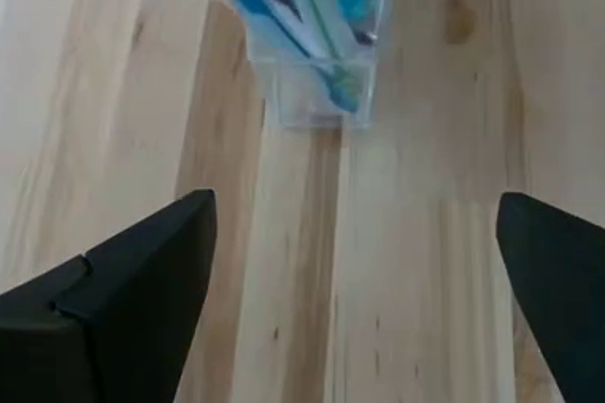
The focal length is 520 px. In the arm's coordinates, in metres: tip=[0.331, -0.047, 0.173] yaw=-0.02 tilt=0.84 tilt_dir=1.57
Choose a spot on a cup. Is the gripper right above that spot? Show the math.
Cup: at (323, 11)
Spot straight below the gripper: (344, 327)
Gap right in the image ≈ -0.007 m
Gap up in the image ≈ 0.123 m
Image right, in the arm's axes = (cos(yaw), sin(yaw)) = (cos(-0.02), sin(-0.02)) = (1.000, -0.020)
Image up, in the arm's axes = (-sin(yaw), cos(yaw)) = (0.020, 1.000)
Move = gap right × image right + gap up × image up = -0.007 × (1.000, -0.020) + 0.123 × (0.020, 1.000) = (-0.005, 0.123) m
New position = tip + move = (0.331, -0.047) + (-0.005, 0.123) = (0.326, 0.076) m
Length of the move = √((-0.005)² + 0.123²) = 0.123 m
Lined up (within 0.02 m)? 0.123 ≥ 0.02, so no
